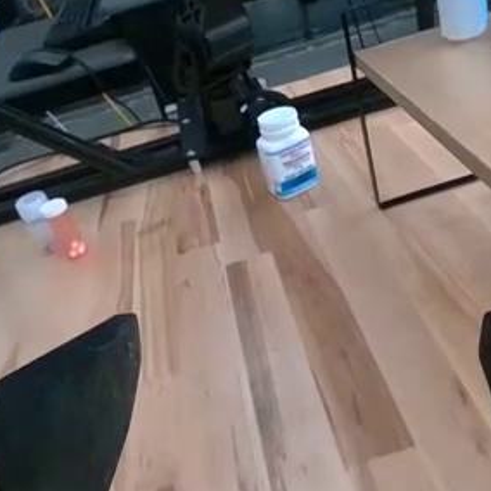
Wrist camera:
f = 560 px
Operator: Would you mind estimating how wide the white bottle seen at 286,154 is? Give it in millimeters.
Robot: 53 millimeters.
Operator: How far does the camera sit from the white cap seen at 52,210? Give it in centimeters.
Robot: 55.3 centimeters.
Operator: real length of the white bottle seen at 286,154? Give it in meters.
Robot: 0.088 meters.
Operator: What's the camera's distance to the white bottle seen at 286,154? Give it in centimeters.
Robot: 54.6 centimeters.
